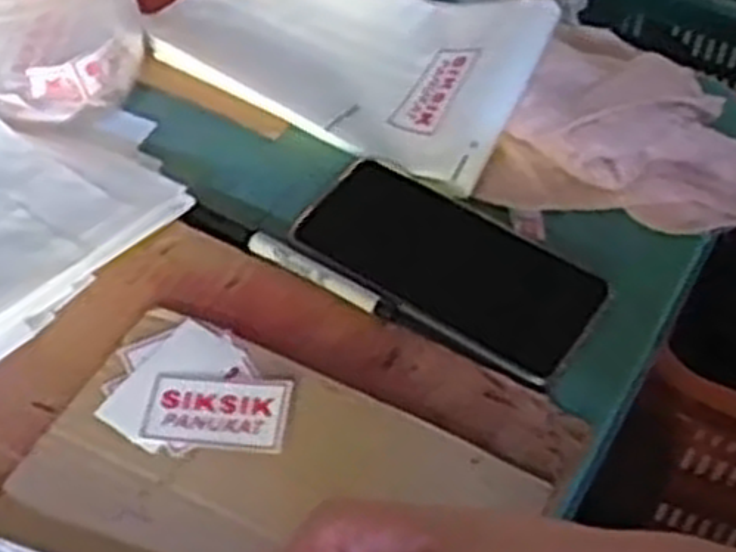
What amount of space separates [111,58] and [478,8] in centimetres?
22.4

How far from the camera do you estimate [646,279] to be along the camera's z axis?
587mm

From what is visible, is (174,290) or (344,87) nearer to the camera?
(174,290)

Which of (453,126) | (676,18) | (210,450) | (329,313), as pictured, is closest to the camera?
(210,450)

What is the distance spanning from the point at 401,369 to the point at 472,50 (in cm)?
21.6

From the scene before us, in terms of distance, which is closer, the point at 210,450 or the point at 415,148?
the point at 210,450

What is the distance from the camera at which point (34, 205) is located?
596mm

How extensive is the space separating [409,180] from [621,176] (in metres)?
0.12

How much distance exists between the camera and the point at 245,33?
0.69 meters

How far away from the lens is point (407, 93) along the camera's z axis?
0.66 meters

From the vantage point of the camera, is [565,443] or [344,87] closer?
[565,443]

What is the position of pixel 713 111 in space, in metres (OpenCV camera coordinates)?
(0.199, -0.095, 0.632)

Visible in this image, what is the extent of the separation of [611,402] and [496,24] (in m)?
0.25

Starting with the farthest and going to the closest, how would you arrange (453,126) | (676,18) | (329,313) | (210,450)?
1. (676,18)
2. (453,126)
3. (329,313)
4. (210,450)

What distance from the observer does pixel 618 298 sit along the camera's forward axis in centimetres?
57.6

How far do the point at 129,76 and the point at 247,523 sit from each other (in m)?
0.29

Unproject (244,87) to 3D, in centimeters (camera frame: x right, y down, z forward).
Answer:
(-7.3, -11.2, 67.0)

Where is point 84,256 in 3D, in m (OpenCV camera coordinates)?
(-0.140, -0.010, 0.568)

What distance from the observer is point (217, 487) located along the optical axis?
0.51 meters

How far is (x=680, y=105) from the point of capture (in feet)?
2.02

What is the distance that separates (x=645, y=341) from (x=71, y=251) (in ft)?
0.97

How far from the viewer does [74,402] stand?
54.0 cm

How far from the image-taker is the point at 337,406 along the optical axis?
20.78 inches
